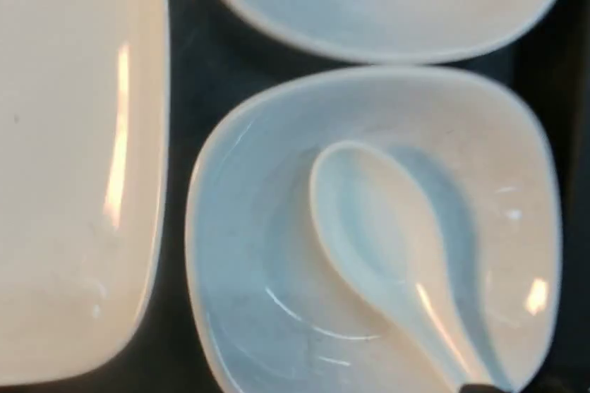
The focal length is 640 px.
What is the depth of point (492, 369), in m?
0.247
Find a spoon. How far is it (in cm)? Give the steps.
Pixel: (372, 209)
Edges: (345, 141), (426, 356)
Apparent size = sqrt((426 - 345)^2 + (356 - 141)^2) = 230 px
Physical size: about 8.8 cm
Distance = focal length * physical size / apparent size = 640 * 8.8 / 230 = 24.5 cm
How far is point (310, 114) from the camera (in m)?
0.227
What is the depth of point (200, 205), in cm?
22.8
